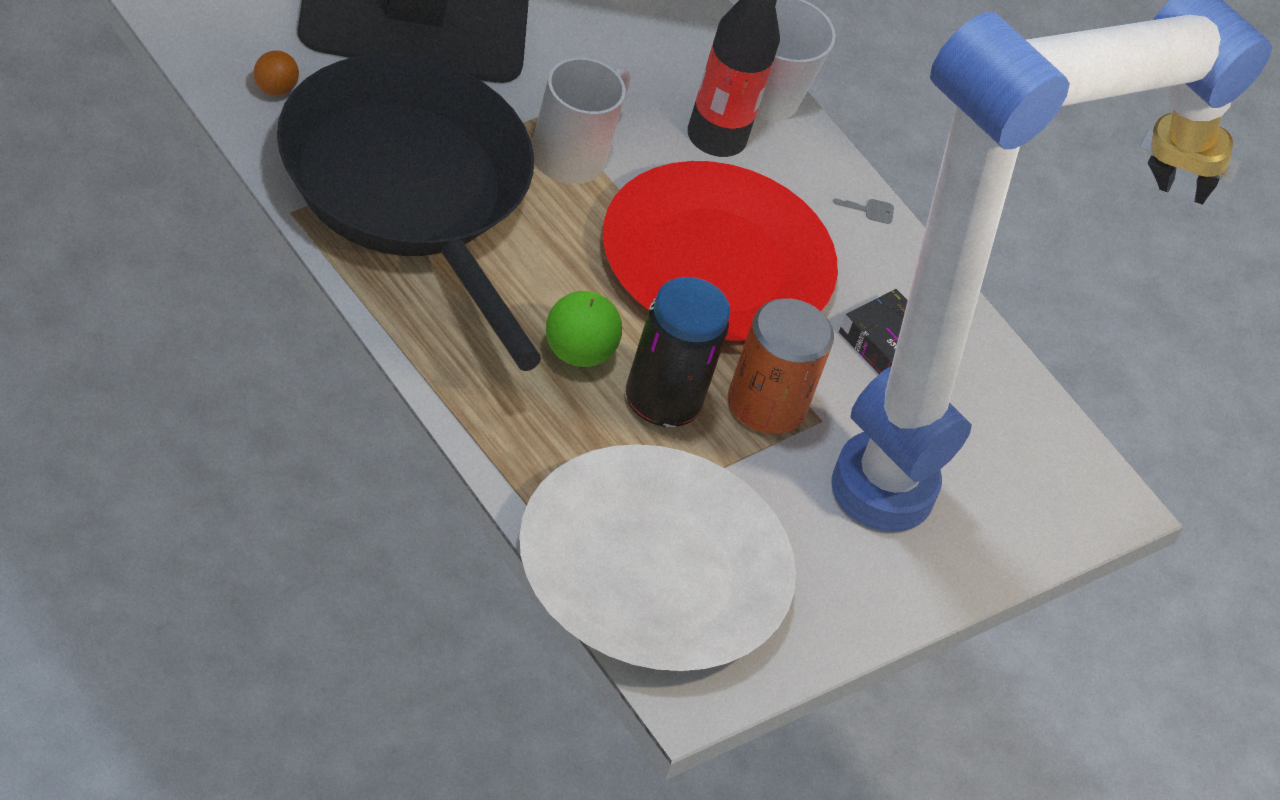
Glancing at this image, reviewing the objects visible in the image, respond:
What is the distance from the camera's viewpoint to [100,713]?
3.664 metres

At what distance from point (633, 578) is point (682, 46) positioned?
26.60 inches

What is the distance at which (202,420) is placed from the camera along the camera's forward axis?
394.8cm

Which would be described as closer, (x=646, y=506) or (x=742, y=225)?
(x=646, y=506)

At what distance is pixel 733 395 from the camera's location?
3074 millimetres

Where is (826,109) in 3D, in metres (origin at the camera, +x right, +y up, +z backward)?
(0.245, 0.382, -4.492)

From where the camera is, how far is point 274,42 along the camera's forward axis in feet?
10.745

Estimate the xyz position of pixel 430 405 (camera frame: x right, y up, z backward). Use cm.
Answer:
(-18.5, -0.5, -302.5)

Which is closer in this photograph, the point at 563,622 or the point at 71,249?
the point at 563,622

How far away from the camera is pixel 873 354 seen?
3151mm

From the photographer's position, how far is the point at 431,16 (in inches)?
130.29

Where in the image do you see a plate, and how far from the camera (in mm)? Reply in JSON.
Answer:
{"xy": [657, 557], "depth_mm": 2959}

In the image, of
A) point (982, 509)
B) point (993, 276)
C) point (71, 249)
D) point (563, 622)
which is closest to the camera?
point (563, 622)

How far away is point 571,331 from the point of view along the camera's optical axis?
3.041m

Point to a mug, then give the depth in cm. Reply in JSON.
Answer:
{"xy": [578, 119], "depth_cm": 316.6}

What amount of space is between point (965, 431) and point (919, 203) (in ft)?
4.795

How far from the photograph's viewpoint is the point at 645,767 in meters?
3.762

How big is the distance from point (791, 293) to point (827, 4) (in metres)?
1.507

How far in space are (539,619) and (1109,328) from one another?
919 mm
